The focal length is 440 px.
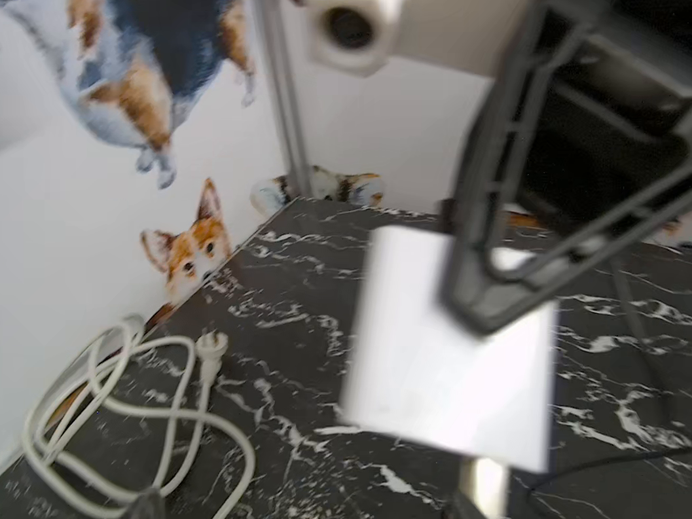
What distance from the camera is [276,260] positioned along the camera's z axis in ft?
2.060

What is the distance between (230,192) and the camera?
0.672 metres

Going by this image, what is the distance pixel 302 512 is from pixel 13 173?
1.313ft

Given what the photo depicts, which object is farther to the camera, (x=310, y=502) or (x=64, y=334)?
(x=64, y=334)

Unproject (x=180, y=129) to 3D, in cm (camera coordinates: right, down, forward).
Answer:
(-22.6, -16.4, 57.5)

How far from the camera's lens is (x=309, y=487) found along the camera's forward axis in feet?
1.171

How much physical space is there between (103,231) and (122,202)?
41 mm

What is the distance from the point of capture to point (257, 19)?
0.669 m

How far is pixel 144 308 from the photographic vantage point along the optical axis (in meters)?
0.558

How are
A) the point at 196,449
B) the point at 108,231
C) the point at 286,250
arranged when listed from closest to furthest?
the point at 196,449
the point at 108,231
the point at 286,250

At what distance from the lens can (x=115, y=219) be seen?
506 millimetres

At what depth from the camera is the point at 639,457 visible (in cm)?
35.1

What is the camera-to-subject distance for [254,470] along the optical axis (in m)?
0.372

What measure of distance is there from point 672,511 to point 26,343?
57.3 cm

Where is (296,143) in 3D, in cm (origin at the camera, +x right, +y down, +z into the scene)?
(-9.2, -18.8, 76.1)

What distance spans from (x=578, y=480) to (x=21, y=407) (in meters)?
0.521

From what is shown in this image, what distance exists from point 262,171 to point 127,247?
276 millimetres

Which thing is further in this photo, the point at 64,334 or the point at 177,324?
the point at 177,324

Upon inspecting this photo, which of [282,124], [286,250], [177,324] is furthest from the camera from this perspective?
[282,124]

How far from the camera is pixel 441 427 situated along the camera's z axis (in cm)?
10.4

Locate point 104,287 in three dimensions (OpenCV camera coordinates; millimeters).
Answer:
(-293, 32, 502)

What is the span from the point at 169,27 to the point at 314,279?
1.146ft

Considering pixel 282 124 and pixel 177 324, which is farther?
pixel 282 124
